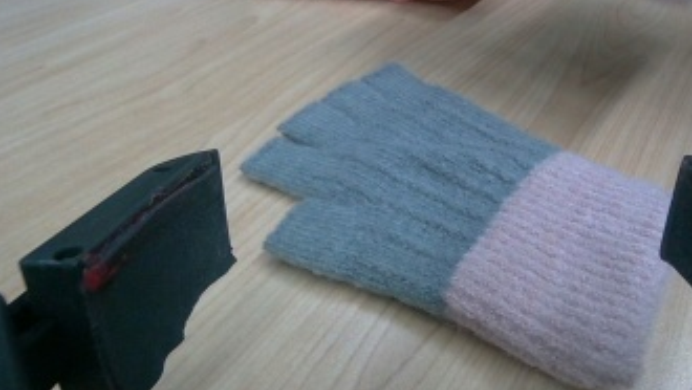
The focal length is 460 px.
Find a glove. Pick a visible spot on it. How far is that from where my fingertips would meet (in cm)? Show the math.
Where the fingertips would meet: at (441, 185), depth ≈ 11.4 cm
Glove: at (462, 219), depth ≈ 15.4 cm
Ahead = object depth - fingertip depth = 15.4 - 11.4 = 4.0 cm
Right of the fingertips ≈ 1.1 cm
Down from the fingertips ≈ 1.4 cm
Total distance = √(ahead² + right² + down²) = √(4.0² + 1.1² + 1.4²) = 4.4 cm
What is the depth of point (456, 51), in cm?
27.0
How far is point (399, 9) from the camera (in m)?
0.320
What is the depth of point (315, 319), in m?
0.140
